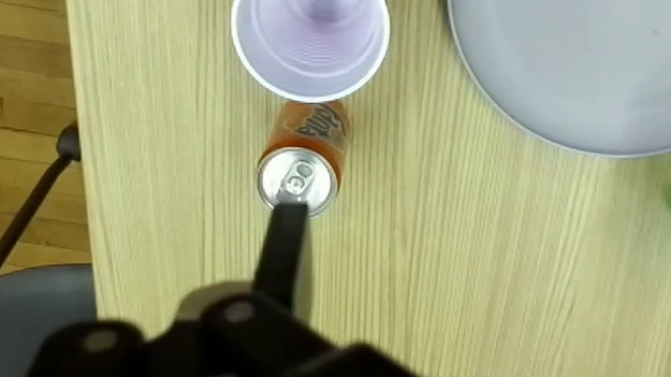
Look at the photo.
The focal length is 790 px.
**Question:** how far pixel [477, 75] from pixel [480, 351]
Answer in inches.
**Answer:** 9.8

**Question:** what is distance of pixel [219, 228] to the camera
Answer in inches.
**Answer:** 25.8

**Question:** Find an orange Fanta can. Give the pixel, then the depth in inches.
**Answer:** [305, 157], 20.2 in

